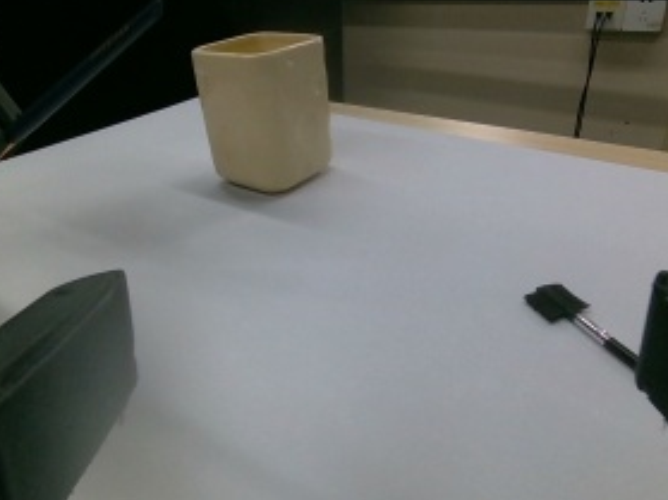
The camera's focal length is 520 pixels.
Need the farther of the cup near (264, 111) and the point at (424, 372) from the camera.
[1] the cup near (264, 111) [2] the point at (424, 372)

1

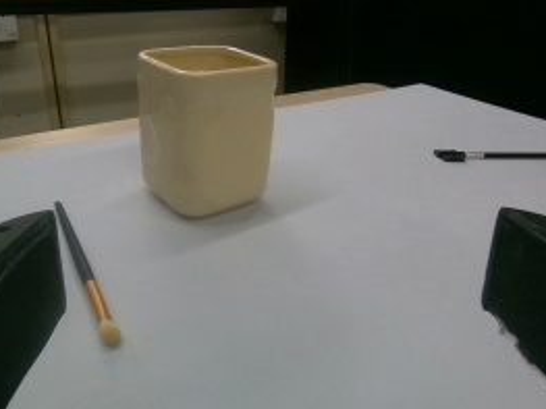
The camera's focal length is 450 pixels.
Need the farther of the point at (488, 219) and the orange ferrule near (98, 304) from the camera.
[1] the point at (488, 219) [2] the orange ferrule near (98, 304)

1

